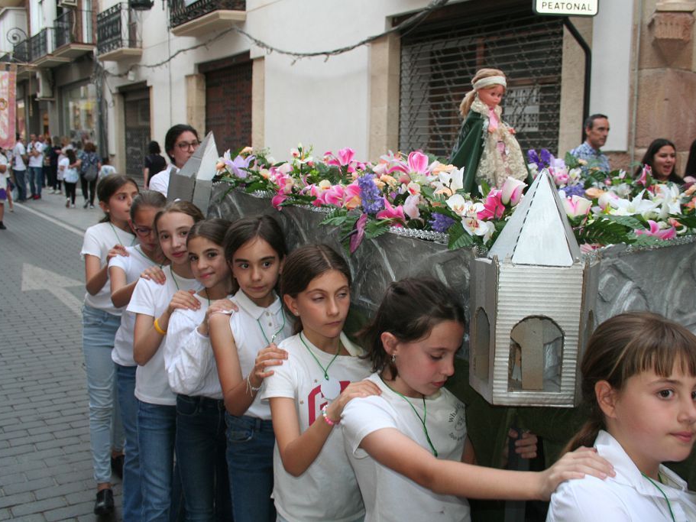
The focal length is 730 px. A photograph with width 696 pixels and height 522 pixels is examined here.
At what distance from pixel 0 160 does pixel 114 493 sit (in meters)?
12.7

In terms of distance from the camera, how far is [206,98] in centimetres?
1538

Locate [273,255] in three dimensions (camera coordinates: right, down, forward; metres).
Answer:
(-0.26, -0.02, 2.57)

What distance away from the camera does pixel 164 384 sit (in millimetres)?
3016

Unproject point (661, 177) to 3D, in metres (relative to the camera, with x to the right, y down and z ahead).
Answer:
(2.39, -0.64, 5.55)

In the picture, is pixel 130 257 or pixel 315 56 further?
pixel 315 56

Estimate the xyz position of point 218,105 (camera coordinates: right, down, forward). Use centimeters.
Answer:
(-262, -316, 1487)

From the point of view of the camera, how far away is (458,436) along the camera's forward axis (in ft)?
6.66

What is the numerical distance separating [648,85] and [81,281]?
275 inches

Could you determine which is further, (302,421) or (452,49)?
(452,49)

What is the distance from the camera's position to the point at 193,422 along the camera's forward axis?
111 inches

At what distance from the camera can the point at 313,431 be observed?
1.94 metres

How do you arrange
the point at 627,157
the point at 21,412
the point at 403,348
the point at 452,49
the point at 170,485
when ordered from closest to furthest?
the point at 403,348 < the point at 170,485 < the point at 21,412 < the point at 627,157 < the point at 452,49

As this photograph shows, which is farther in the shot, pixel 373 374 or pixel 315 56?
pixel 315 56

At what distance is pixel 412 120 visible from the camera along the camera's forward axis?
9.61 m

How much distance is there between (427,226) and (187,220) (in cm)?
125

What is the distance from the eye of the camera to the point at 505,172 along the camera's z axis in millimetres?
4151

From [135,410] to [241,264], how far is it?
4.40 feet

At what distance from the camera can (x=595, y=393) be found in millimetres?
1565

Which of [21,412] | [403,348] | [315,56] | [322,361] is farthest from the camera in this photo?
[315,56]

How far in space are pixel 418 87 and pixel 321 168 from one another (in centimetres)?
675

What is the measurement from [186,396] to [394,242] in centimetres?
118

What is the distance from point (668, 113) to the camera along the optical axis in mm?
6477
